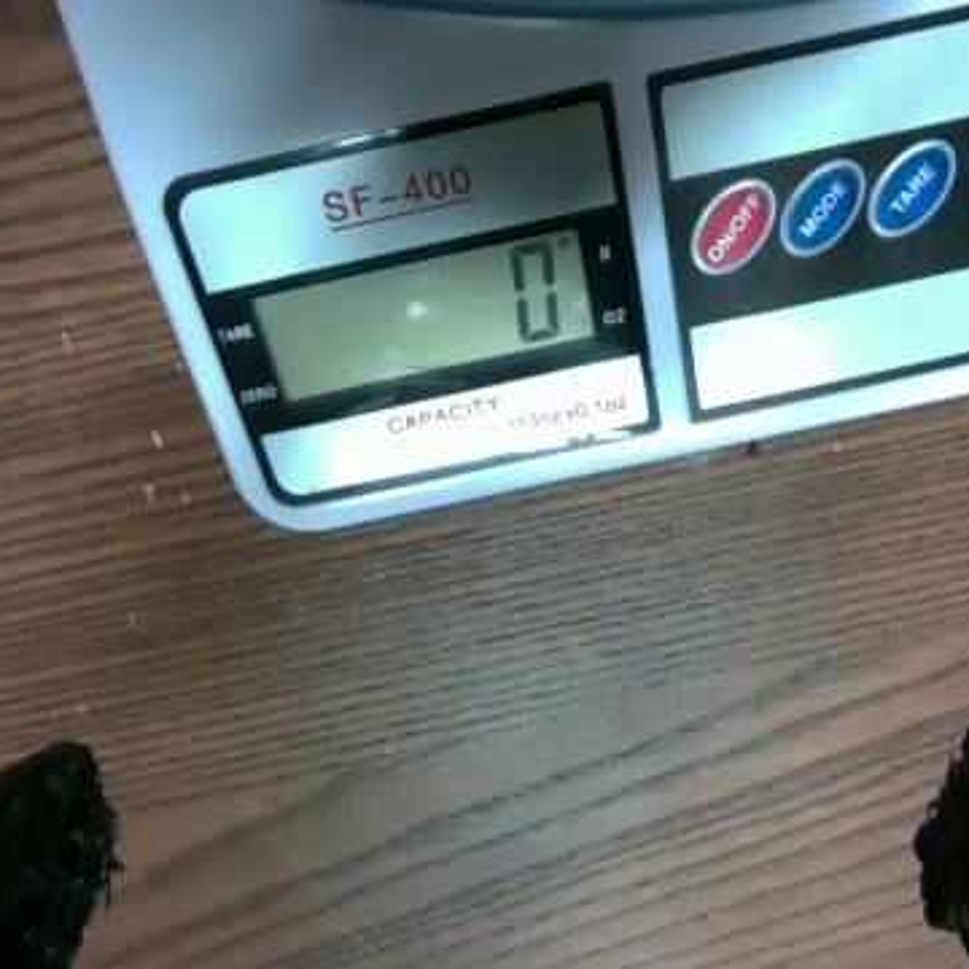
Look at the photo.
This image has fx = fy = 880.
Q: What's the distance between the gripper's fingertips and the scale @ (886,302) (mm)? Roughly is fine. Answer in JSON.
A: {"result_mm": 100}
